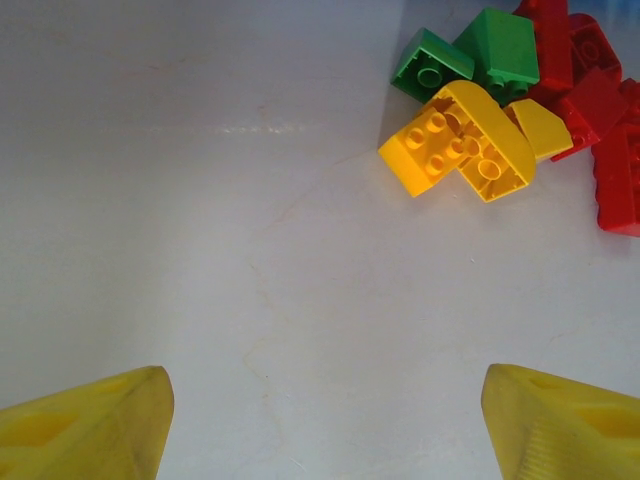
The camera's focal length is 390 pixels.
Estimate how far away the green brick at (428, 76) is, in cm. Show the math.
Physical size ≈ 3.2 cm
Endpoints: (415, 98), (449, 45)
Size in the image = √((449 − 415)² + (98 − 45)²) = 63 px
Depth = focal length × physical size / size in the image = 390 × 3.2 / 63 = 19.8 cm
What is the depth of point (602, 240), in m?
0.241
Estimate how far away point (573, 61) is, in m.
0.237
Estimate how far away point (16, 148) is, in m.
0.159
